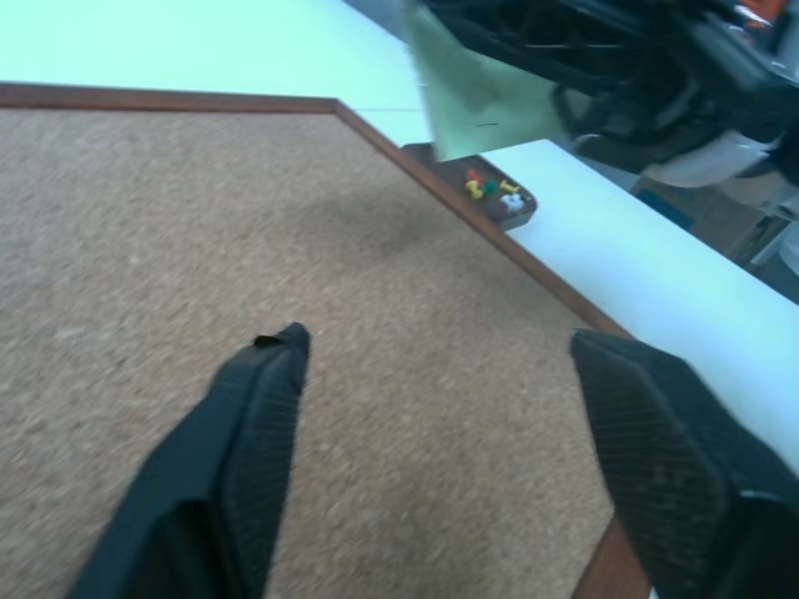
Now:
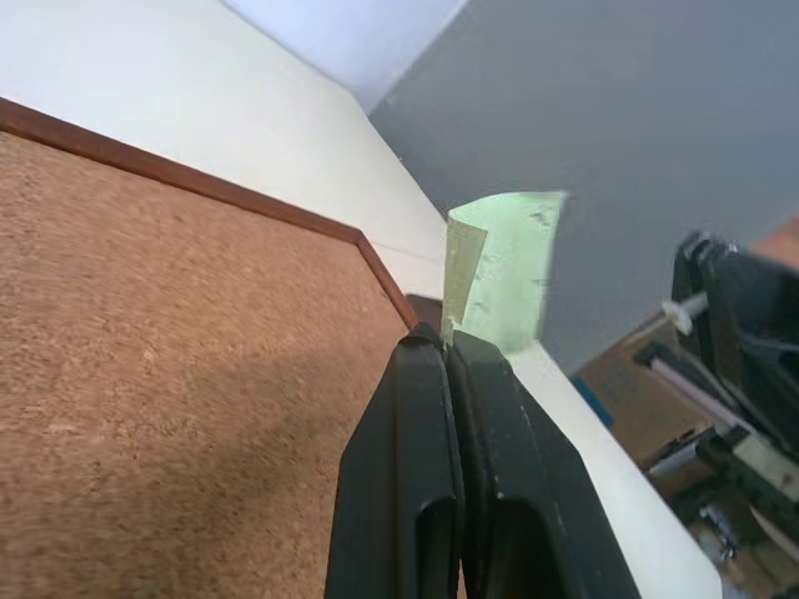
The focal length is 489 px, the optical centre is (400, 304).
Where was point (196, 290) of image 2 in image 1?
[167, 195]
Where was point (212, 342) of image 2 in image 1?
[196, 235]
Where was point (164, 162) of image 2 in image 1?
[100, 91]
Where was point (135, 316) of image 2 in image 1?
[111, 231]
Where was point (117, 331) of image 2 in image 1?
[97, 247]
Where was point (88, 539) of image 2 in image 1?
[117, 410]
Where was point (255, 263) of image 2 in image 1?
[224, 158]
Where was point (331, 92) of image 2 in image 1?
out of view
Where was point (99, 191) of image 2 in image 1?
[42, 135]
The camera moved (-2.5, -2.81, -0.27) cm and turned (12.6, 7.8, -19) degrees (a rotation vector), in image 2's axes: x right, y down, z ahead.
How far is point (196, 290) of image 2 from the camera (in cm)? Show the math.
In image 1: (167, 195)
Lens distortion: small
Without the rotation = (167, 195) rotated by (-12.6, -7.8, 19) degrees = (126, 216)
Disparity in y = 216 - 290 = -74 px
Pixels from centre = 216 - 304 = -88 px
Depth = (focal length × move down - pixels from centre × move ahead) / disparity = (489 × (-2.81) - (-88) × (-0.27)) / (-74) = (-1374.09 - 23.76) / (-74) = -1397.85 / (-74) = 18.9 cm
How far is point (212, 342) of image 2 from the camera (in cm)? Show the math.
In image 1: (196, 235)
Lens distortion: small
Without the rotation = (196, 235) rotated by (-12.6, -7.8, 19) degrees = (137, 264)
Disparity in y = 264 - 342 = -78 px
Pixels from centre = 264 - 304 = -40 px
Depth = (focal length × move down - pixels from centre × move ahead) / disparity = (489 × (-2.81) - (-40) × (-0.27)) / (-78) = (-1374.09 - 10.8) / (-78) = -1384.89 / (-78) = 17.8 cm
